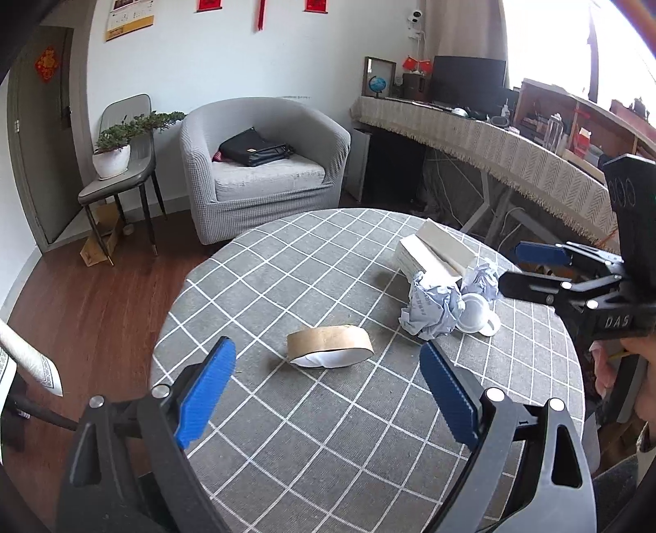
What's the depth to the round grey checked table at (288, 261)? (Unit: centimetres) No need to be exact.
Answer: I'd say 29 cm.
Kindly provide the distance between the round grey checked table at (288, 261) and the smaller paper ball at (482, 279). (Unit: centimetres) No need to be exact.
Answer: Roughly 21 cm.
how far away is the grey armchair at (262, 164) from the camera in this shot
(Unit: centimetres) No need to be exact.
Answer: 103 cm.
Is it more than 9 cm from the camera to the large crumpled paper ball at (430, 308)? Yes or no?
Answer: Yes.
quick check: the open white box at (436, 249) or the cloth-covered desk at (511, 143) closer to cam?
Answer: The open white box is closer to the camera.
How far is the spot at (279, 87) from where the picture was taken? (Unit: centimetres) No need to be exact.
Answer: I'd estimate 116 cm.
